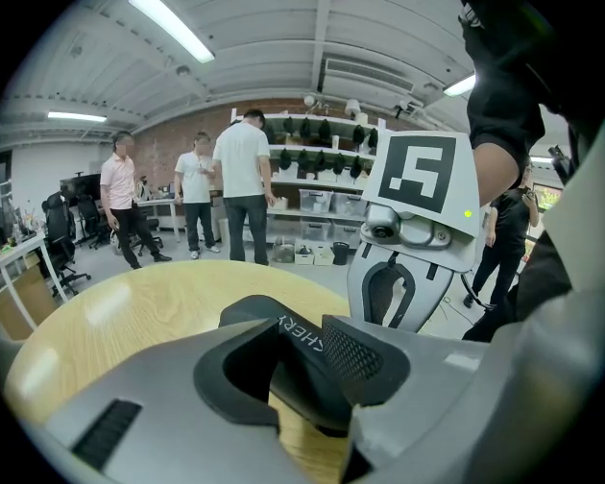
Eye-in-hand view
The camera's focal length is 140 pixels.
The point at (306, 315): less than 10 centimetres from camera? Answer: No.
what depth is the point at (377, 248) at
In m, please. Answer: 0.13 metres from the camera.
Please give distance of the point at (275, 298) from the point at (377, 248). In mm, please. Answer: About 170 millimetres, straight-line.
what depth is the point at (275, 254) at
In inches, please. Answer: Maybe 78 inches.
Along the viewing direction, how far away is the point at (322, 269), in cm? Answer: Its depth is about 195 centimetres.
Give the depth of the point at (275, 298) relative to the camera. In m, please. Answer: About 0.22 metres.
